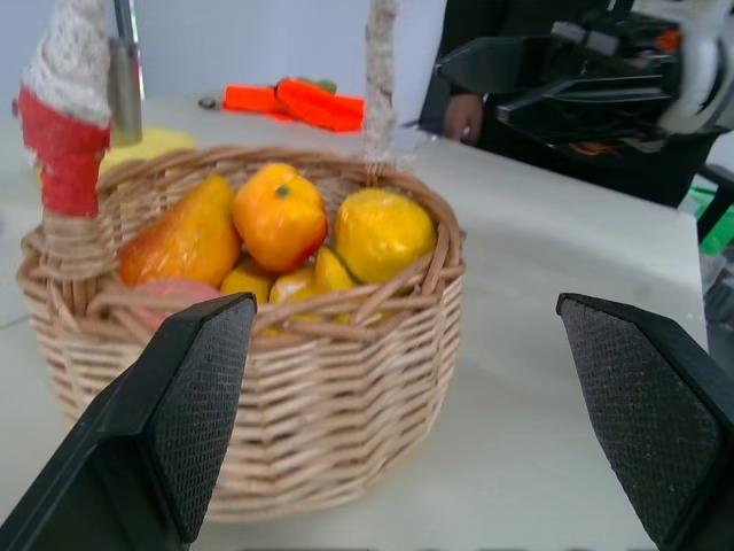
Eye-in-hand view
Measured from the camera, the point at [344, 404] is 16.6 centimeters away.
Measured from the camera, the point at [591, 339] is 9.1 centimeters away.
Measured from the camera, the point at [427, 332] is 17.9 centimeters away.
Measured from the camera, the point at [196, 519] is 6.9 centimeters away.
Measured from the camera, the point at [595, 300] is 9.4 centimeters away.
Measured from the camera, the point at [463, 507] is 20.8 centimeters away.
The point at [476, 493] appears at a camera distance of 21.6 centimeters.
